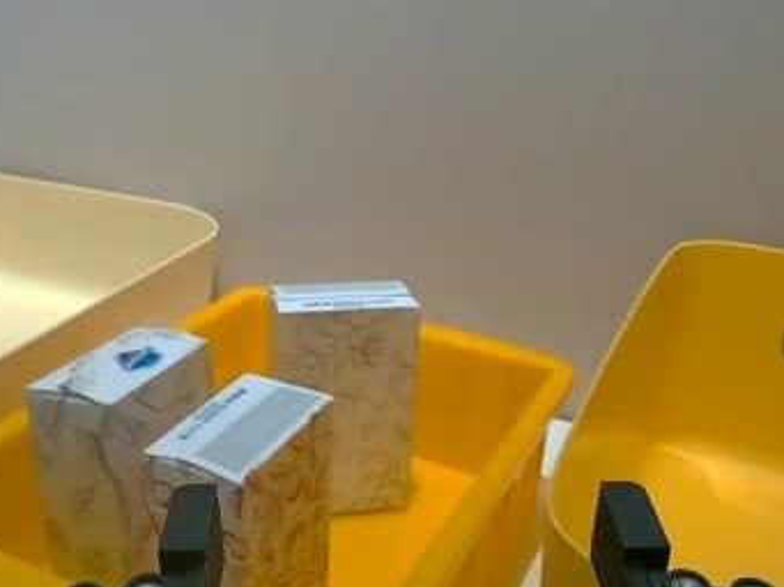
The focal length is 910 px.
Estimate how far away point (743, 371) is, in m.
0.460
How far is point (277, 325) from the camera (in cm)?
36.7
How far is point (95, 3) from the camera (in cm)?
55.1
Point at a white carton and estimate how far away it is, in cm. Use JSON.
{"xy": [343, 341], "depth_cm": 37.7}
